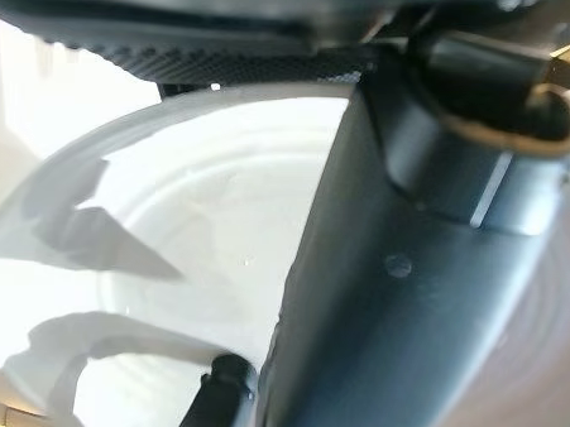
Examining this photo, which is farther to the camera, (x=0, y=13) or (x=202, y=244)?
(x=202, y=244)

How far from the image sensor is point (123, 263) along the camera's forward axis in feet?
0.501

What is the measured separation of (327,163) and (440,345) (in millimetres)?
34

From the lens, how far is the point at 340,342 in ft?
0.210

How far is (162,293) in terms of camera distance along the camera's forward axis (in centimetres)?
16.1

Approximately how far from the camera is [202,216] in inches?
5.45

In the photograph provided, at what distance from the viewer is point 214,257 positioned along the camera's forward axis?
149mm

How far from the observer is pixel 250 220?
138mm

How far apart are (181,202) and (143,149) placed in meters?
0.026

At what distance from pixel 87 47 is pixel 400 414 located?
8.2 centimetres

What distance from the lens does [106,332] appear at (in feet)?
0.546

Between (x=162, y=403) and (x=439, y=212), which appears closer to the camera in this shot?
(x=439, y=212)

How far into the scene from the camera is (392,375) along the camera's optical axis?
6.5cm

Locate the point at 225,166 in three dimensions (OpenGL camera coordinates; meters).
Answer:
(-0.019, 0.015, -0.122)

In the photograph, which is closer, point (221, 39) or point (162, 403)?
point (221, 39)

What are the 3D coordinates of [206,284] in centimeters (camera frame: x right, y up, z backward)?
(-3.2, -2.9, -15.8)

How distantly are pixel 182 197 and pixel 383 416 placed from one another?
92mm

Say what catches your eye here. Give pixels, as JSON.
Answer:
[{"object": "plate", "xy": [127, 260]}]
